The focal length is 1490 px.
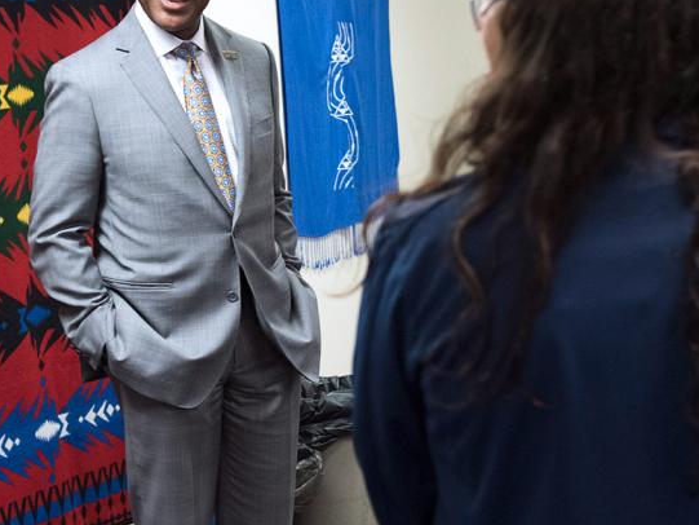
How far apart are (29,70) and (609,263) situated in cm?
244

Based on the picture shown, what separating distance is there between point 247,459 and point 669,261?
2.02 m

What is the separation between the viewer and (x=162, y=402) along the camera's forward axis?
9.88 feet

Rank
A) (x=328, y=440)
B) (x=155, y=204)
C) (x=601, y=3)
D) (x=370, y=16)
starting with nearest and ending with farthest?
(x=601, y=3)
(x=155, y=204)
(x=328, y=440)
(x=370, y=16)

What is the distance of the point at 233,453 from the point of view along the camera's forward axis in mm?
3169

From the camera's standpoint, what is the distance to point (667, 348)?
49.6 inches

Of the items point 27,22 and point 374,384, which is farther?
point 27,22

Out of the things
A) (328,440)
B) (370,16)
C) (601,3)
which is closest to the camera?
(601,3)

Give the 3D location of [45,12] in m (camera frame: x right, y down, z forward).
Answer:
(-0.71, -0.58, 3.48)

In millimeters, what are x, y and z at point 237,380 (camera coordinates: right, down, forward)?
(-236, 248, 3123)

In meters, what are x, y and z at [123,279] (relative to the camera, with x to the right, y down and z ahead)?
(-0.46, 0.04, 3.00)

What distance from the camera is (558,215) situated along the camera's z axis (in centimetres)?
125

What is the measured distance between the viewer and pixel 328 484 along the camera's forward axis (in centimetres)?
433

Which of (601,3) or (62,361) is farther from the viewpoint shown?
(62,361)

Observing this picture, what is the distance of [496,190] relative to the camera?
4.19 ft

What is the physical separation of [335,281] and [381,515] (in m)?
3.51

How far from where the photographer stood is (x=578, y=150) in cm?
125

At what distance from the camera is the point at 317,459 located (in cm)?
413

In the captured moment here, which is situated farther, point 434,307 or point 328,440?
point 328,440

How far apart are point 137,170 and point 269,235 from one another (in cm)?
34

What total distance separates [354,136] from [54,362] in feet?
5.92

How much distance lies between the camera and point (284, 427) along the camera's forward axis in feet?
10.5

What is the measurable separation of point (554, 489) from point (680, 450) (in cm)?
11
